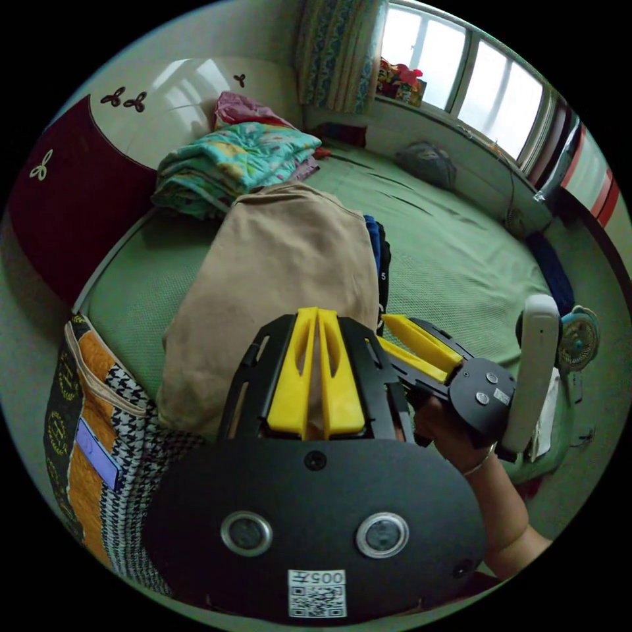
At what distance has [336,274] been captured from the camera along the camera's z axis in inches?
8.36

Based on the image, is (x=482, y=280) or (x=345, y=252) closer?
(x=345, y=252)

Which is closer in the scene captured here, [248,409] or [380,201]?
[248,409]

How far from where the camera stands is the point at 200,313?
154 mm

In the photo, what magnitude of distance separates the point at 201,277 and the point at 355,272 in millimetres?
177

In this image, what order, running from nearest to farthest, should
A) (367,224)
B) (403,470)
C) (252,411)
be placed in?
(403,470)
(252,411)
(367,224)

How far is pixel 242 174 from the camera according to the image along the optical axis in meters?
0.311

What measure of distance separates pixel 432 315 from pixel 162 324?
548 mm

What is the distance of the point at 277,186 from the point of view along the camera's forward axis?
22.9cm

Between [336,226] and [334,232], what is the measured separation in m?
0.011

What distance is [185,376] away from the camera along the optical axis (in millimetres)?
139

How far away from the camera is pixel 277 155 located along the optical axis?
37.1cm

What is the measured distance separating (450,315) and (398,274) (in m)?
0.156

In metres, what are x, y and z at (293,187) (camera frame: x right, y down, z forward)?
(-0.038, -0.192, 0.228)

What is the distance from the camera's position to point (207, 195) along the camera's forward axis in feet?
1.037

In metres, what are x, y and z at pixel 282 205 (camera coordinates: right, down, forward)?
(-0.049, -0.151, 0.214)

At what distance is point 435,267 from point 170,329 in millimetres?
558

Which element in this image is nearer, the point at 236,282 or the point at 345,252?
the point at 236,282

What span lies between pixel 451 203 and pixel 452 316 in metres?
0.812

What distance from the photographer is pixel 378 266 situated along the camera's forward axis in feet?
0.874

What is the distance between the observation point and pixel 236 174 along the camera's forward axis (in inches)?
11.95

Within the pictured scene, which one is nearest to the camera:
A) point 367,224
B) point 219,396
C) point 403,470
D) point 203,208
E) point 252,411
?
point 403,470

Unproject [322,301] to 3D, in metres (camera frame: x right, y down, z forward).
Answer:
(0.004, -0.021, 0.200)
